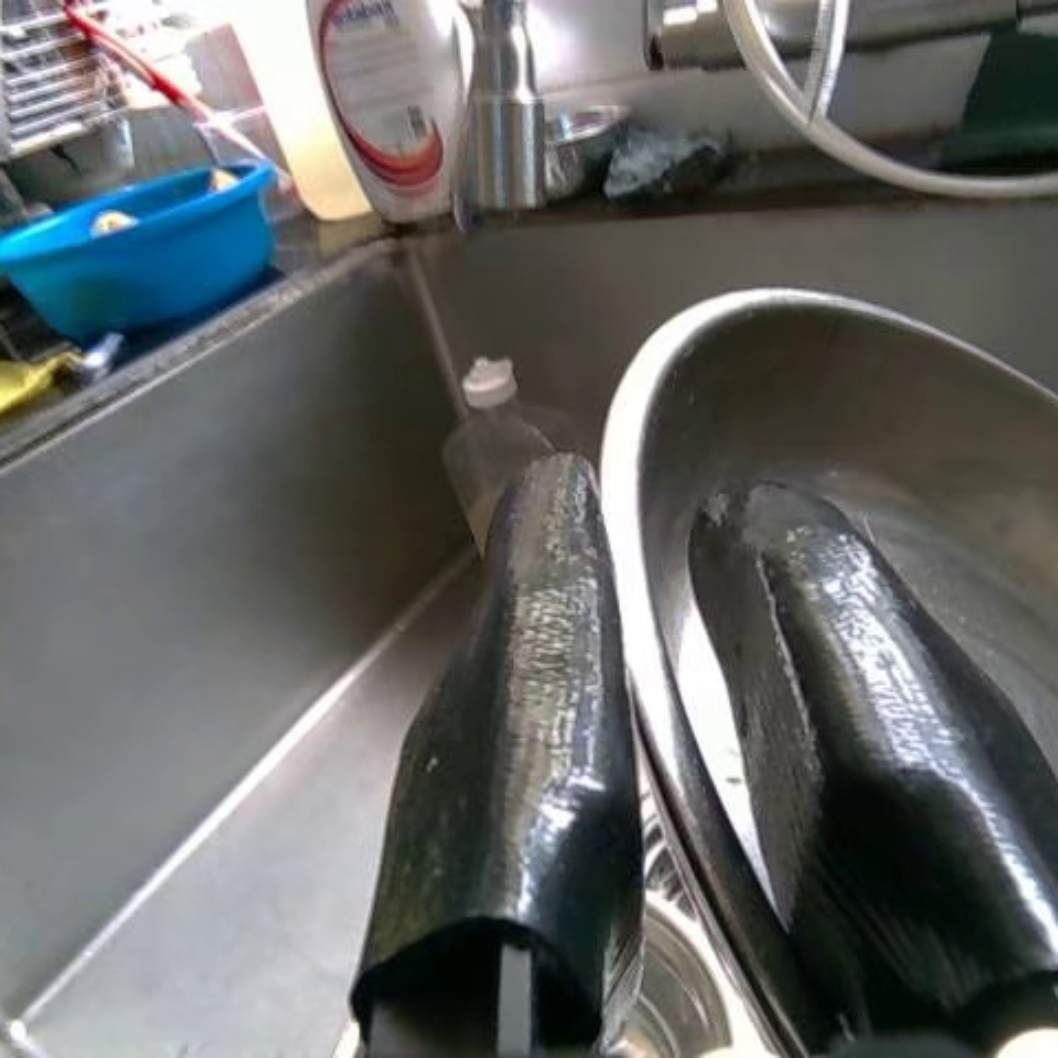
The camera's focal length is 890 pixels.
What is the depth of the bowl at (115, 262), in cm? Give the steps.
Real size ≈ 13.2 cm
Edge pixels: (21, 290), (265, 220)
Size in the image = sqrt((265 - 21)^2 + (290 - 220)^2) = 254 px
Depth = focal length * real size / size in the image = 890 * 13.2 / 254 = 46.3 cm
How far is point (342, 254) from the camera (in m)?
0.53
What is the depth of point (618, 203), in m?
0.46
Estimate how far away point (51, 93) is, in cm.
55.0
